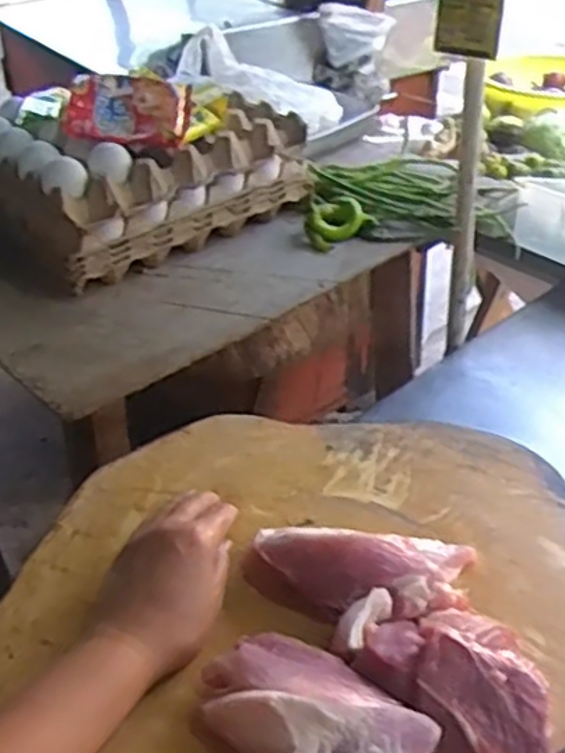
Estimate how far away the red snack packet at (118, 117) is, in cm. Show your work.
Edges: (61, 114), (190, 114)
Real size ≈ 13.0 cm
Size in the image = 190 − 61 = 129 px
Focal length ≈ 850 px
Distance = focal length × real size ÷ size in the image = 850 × 13.0 ÷ 129 = 85.7 cm
